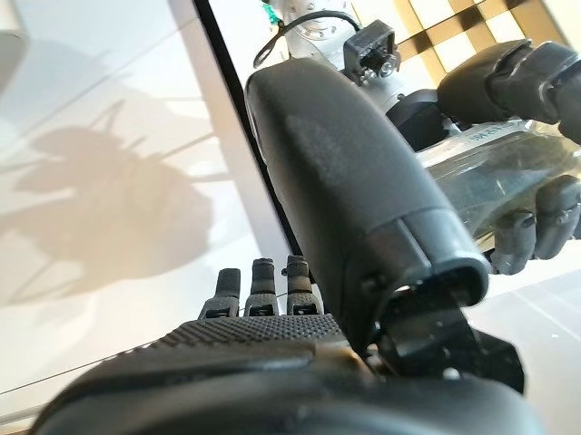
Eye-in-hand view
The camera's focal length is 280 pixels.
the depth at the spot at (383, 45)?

21 centimetres

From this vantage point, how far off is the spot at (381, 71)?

22 centimetres

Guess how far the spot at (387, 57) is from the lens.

21 centimetres

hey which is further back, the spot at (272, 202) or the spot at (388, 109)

the spot at (272, 202)

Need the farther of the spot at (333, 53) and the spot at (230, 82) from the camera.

the spot at (230, 82)

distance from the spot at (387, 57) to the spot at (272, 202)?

22 centimetres

